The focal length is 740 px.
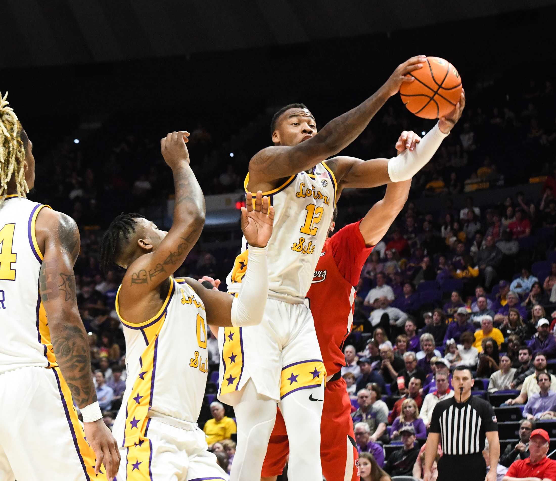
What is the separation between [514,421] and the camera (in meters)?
9.68

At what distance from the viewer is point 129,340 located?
12.0ft

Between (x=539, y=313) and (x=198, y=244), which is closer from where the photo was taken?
(x=539, y=313)

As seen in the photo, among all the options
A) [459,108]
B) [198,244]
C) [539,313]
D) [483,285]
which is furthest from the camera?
[198,244]

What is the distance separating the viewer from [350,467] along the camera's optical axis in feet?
15.8

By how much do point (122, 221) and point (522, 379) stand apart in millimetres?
7481

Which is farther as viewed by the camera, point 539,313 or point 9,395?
point 539,313

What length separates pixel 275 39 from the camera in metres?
18.3

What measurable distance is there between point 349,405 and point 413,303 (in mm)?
8758

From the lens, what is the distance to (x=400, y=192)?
4.97 m

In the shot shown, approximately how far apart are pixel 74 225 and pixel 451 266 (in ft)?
38.3

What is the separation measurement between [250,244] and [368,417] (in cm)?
713

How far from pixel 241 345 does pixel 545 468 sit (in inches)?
197

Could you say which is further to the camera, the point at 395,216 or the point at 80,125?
the point at 80,125

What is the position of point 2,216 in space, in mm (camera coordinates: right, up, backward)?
(-1180, 103, -3176)

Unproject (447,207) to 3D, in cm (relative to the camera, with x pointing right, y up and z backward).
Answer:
(354, 69, -1544)

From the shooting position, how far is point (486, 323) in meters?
11.1

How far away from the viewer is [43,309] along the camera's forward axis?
309 centimetres

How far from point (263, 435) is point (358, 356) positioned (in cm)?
830

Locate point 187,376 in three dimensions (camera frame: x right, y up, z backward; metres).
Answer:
(-0.43, -0.65, -3.54)

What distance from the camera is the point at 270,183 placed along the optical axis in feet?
14.8

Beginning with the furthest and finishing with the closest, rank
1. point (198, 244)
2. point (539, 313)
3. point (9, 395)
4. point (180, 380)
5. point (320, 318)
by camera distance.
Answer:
point (198, 244) → point (539, 313) → point (320, 318) → point (180, 380) → point (9, 395)

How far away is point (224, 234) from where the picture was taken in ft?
63.7
